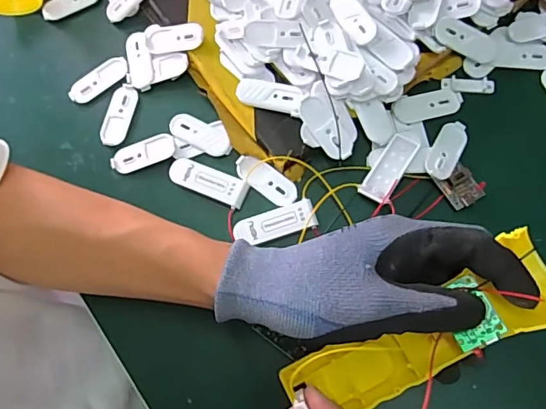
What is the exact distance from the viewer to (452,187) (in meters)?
0.333

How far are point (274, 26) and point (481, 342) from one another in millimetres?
247

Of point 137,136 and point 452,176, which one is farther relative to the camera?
point 137,136

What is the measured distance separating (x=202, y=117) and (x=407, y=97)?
151 mm

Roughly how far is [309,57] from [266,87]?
36mm

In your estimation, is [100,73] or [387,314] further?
[100,73]

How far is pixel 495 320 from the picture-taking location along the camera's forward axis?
0.254 m

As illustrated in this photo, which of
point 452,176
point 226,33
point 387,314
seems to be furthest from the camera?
point 226,33

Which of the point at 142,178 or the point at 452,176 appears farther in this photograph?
the point at 142,178

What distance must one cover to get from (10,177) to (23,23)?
0.570 ft

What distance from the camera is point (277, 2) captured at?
0.367m

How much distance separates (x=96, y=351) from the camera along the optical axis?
0.413m

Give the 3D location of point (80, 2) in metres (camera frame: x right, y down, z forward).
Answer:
(-0.159, -0.166, 0.418)

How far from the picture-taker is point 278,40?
35.6cm

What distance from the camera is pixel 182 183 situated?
1.182ft

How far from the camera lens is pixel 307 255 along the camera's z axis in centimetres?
26.3

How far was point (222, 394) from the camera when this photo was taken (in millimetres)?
341

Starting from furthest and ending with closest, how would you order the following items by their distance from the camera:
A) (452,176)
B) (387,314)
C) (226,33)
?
(226,33), (452,176), (387,314)

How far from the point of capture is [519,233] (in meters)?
0.264

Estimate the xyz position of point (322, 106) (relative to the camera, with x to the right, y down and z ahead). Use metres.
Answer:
(0.034, -0.067, 0.345)

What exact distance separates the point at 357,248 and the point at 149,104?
215 millimetres

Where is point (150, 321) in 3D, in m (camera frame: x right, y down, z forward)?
(-0.088, 0.085, 0.356)

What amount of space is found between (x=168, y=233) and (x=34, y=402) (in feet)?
0.545
